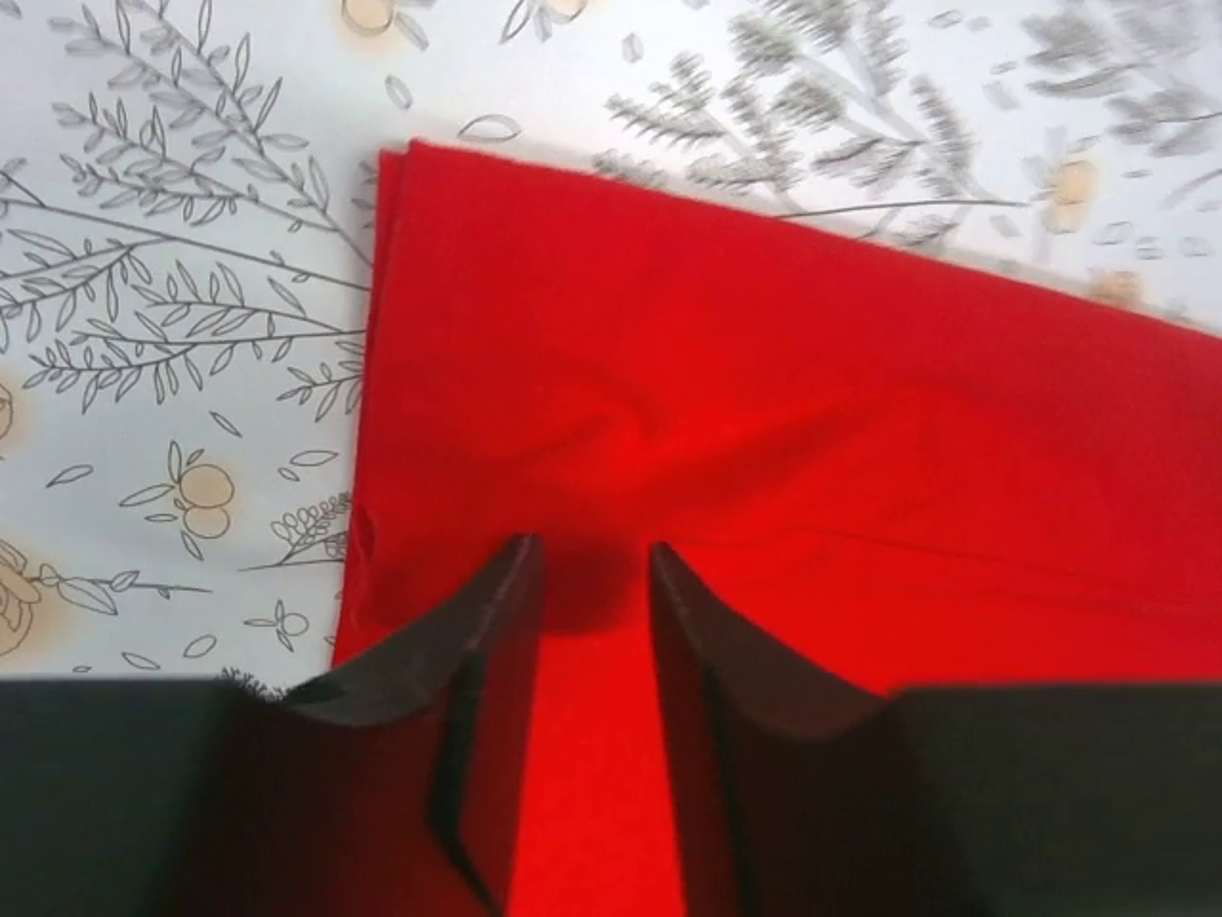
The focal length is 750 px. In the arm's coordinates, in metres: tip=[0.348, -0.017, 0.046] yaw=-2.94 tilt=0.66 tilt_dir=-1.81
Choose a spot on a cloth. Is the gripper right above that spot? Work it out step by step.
Cloth: at (936, 469)
Going straight down, the gripper lands at: (561, 520)
Error right in the image ≈ 0.104 m
Error up in the image ≈ 0.003 m
Image right, in the arm's axes = (cos(yaw), sin(yaw)) = (cos(-2.94), sin(-2.94)) = (-0.980, -0.200)
Image up, in the arm's axes = (-sin(yaw), cos(yaw)) = (0.200, -0.980)
Move = error right × image right + error up × image up = 0.104 × (-0.980, -0.200) + 0.003 × (0.200, -0.980) = (-0.101, -0.024) m
New position = tip + move = (0.348, -0.017) + (-0.101, -0.024) = (0.247, -0.041) m
Distance to move = √((-0.101)² + (-0.024)²) = 0.104 m
Lined up (within 0.02 m)? 0.104 ≥ 0.02, so no
